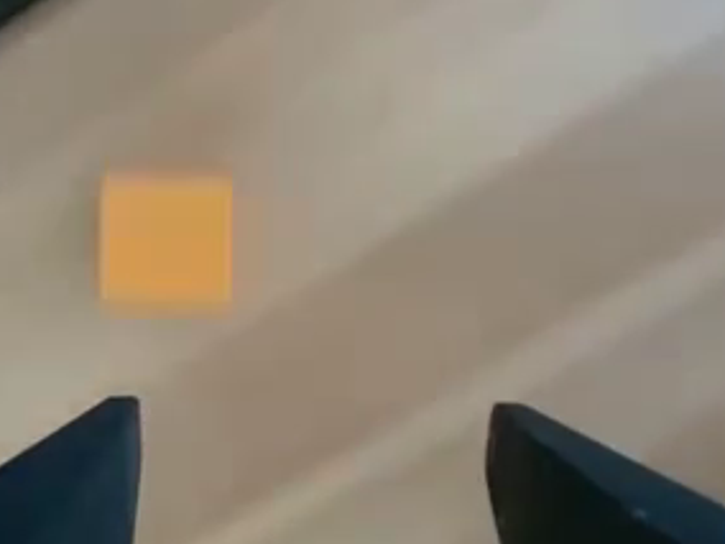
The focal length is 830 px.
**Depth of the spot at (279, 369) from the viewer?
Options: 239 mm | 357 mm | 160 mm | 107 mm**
239 mm

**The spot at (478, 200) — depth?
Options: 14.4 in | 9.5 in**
9.5 in

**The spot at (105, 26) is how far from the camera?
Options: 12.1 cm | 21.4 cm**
21.4 cm

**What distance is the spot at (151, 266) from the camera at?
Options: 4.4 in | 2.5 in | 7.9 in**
7.9 in

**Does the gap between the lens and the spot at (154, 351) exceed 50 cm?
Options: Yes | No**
No

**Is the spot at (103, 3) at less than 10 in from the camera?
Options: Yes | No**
Yes

